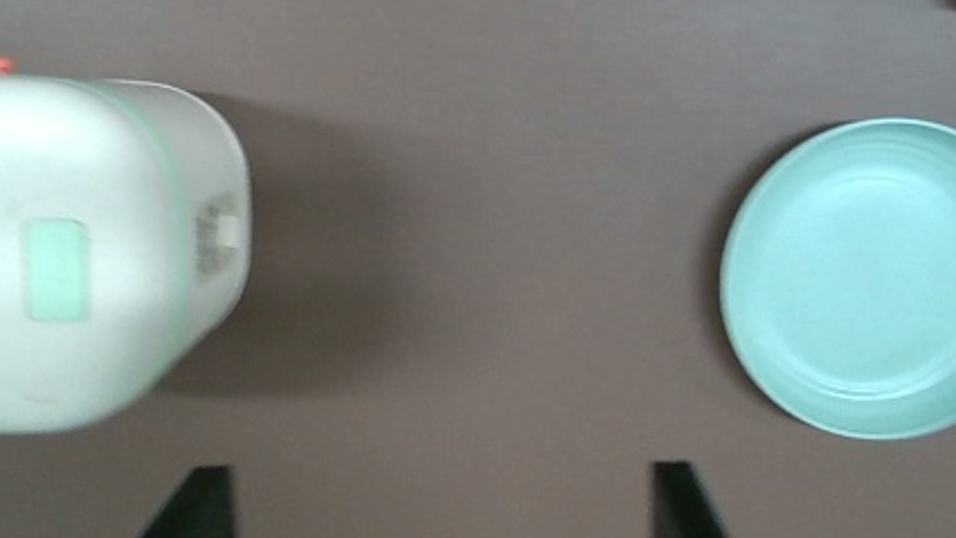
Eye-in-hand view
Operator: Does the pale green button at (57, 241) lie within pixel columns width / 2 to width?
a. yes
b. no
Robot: b.
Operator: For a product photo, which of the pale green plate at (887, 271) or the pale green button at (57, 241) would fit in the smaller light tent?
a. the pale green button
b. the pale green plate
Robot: a.
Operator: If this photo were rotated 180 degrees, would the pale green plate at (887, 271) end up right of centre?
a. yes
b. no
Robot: b.
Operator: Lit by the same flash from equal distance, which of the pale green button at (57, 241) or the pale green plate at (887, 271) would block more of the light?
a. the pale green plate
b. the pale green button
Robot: a.
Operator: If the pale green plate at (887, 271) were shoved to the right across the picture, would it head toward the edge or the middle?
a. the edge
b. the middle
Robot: a.
